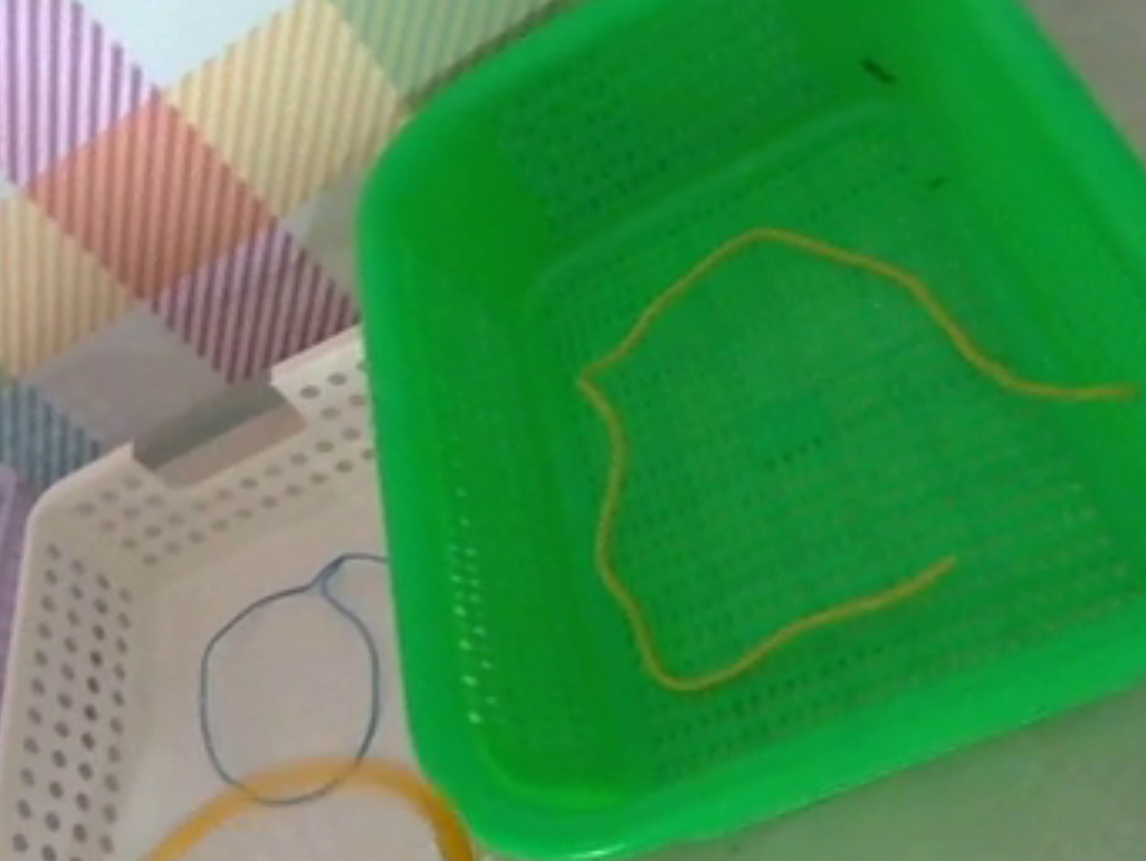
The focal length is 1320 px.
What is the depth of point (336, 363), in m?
0.57
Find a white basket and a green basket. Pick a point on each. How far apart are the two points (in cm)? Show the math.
White basket: at (239, 500), depth ≈ 63.5 cm
Green basket: at (825, 72), depth ≈ 57.9 cm
Difference in the image plane ≈ 32.7 cm
Depth difference = 63.5 - 57.9 = 5.6 cm
Straight-line distance = √(difference in the image plane² + depth difference²) = √(32.7² + 5.6²) = 33.2 cm
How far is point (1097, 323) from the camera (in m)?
0.42
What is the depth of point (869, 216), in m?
0.55
